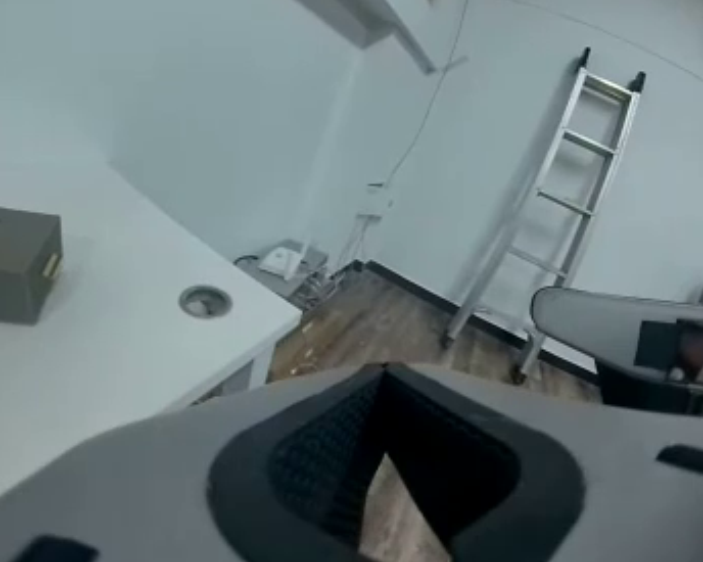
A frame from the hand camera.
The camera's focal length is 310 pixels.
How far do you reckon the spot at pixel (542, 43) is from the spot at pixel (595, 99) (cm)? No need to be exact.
I'd say 46 cm.
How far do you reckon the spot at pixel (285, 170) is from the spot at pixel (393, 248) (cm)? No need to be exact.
I'd say 108 cm.
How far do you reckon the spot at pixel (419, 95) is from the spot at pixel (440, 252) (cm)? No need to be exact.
I'd say 102 cm.
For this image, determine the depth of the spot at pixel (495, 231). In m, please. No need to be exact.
1.77 m from the camera.
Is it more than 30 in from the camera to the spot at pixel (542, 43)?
Yes.
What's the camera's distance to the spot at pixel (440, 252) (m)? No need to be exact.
Around 1.96 m.
